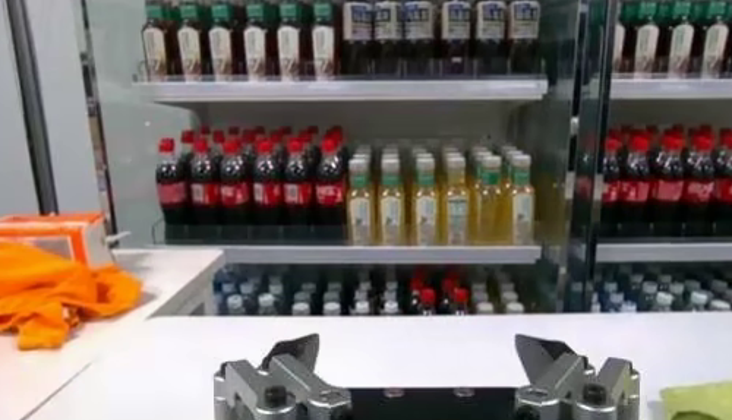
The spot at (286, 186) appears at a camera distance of 1069 mm.
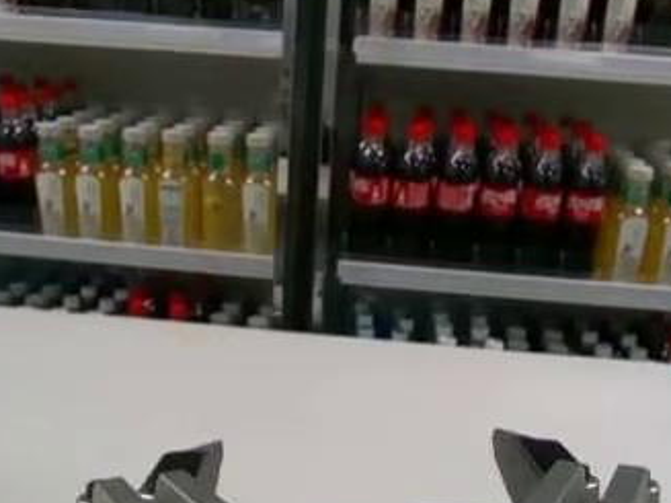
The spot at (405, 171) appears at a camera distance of 1126 mm.
